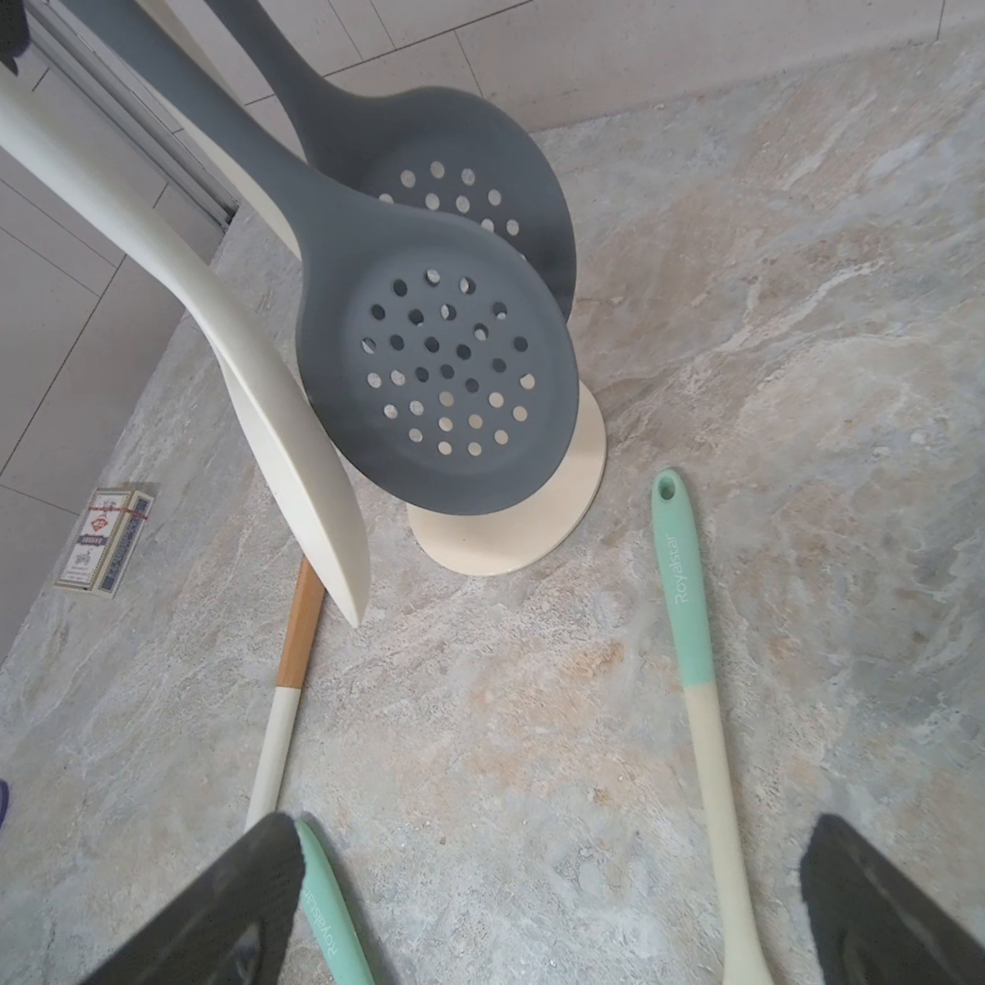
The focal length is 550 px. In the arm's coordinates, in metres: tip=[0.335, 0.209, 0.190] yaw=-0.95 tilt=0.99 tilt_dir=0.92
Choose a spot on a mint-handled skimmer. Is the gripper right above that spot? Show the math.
Mint-handled skimmer: pixel (667, 497)
Where the gripper would land: (710, 828)
Gap right in the picture ≈ -0.005 m
Gap up in the picture ≈ 0.148 m
Picture right, in the arm's axes = (cos(yaw), sin(yaw)) = (cos(-0.95), sin(-0.95)) = (0.582, -0.813)
Picture up, in the arm's axes = (-sin(yaw), cos(yaw)) = (0.813, 0.582)
Move = gap right × picture right + gap up × picture up = -0.005 × (0.582, -0.813) + 0.148 × (0.813, 0.582) = (0.117, 0.090) m
Target = tip + move = (0.335, 0.209) + (0.117, 0.090) = (0.452, 0.299) m
Distance to move = √(0.117² + 0.090²) = 0.148 m
Lined up (within 0.02 m)? 0.148 ≥ 0.02, so no
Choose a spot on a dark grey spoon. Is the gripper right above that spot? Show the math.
Dark grey spoon: pixel (437, 367)
Where the gripper would land: (710, 828)
Gap right in the picture ≈ -0.064 m
Gap up in the picture ≈ 0.146 m
Picture right, in the arm's axes = (cos(yaw), sin(yaw)) = (cos(-0.95), sin(-0.95)) = (0.582, -0.813)
Picture up, in the arm's axes = (-sin(yaw), cos(yaw)) = (0.813, 0.582)
Move = gap right × picture right + gap up × picture up = -0.064 × (0.582, -0.813) + 0.146 × (0.813, 0.582) = (0.081, 0.137) m
Target = tip + move = (0.335, 0.209) + (0.081, 0.137) = (0.416, 0.346) m
Distance to move = √(0.081² + 0.137²) = 0.159 m
Lined up (within 0.02 m)? 0.159 ≥ 0.02, so no
